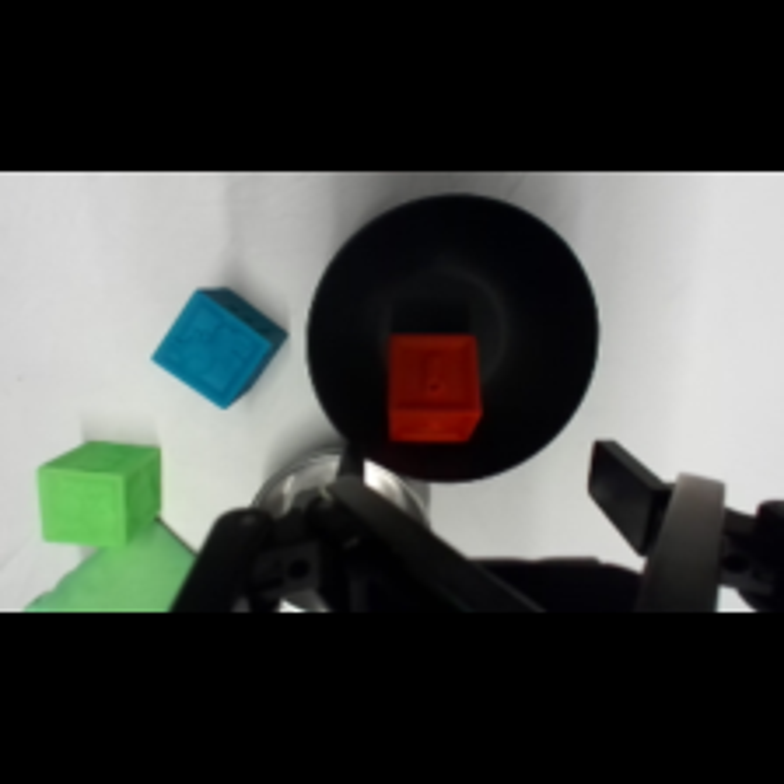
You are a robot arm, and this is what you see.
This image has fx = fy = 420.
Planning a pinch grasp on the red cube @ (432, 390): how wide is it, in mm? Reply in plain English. Measured across, the red cube @ (432, 390) comes to 53mm.
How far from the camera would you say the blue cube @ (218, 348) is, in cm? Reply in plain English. The distance between the lens and the blue cube @ (218, 348) is 26.4cm.
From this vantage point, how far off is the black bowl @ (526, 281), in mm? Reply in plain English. The distance between the lens and the black bowl @ (526, 281) is 282mm.
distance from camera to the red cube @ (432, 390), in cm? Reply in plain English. The red cube @ (432, 390) lies at roughly 25.8cm from the camera.
